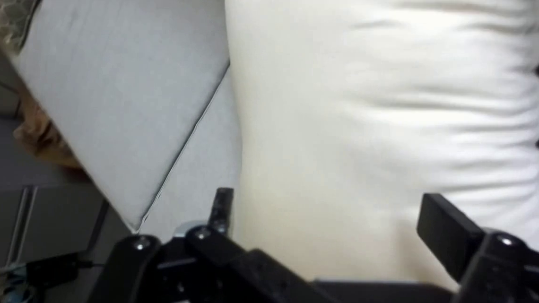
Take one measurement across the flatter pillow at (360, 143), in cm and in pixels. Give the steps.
Physical size ≈ 19.3 cm
Edge pixels: (243, 143), (535, 143)
Size in the image = 535 − 243 = 292 px
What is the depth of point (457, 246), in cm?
12.9
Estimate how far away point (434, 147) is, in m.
0.184
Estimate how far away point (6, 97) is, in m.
1.573
